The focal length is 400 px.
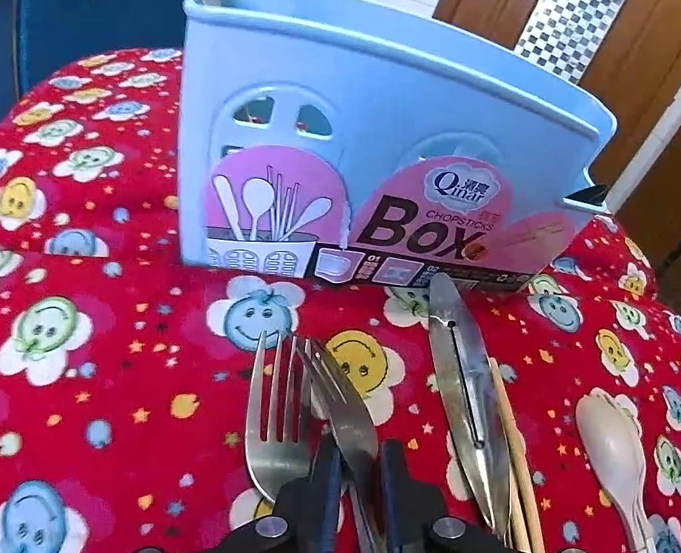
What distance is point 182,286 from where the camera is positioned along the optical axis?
15.5 centimetres

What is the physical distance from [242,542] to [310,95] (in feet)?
0.383

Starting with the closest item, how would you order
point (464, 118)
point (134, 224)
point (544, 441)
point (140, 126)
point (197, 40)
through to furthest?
1. point (197, 40)
2. point (464, 118)
3. point (544, 441)
4. point (134, 224)
5. point (140, 126)

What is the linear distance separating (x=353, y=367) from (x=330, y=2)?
0.149 m

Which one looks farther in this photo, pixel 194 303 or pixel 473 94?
pixel 194 303

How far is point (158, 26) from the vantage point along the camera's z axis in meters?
0.631

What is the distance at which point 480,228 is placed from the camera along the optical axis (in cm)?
16.2

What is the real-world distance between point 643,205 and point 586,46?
58.8 cm

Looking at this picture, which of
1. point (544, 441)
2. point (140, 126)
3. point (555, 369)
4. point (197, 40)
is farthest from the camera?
point (140, 126)

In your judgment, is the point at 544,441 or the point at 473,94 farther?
the point at 544,441

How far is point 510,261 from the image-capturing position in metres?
0.188

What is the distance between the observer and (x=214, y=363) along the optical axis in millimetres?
136

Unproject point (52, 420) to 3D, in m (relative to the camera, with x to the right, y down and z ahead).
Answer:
(-0.097, 0.043, 0.104)

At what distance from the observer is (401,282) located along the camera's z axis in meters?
0.189

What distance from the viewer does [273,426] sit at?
4.85 inches

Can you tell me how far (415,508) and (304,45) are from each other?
0.122 meters

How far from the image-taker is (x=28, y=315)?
126 mm

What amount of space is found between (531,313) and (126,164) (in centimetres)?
24.0

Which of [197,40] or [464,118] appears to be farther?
[464,118]

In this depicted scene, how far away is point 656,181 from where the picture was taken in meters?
1.024

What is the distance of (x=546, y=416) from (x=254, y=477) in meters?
0.124

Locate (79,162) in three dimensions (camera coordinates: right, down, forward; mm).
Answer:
(-154, -74, 198)

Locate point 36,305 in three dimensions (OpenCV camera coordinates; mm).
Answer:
(-123, 6, 130)
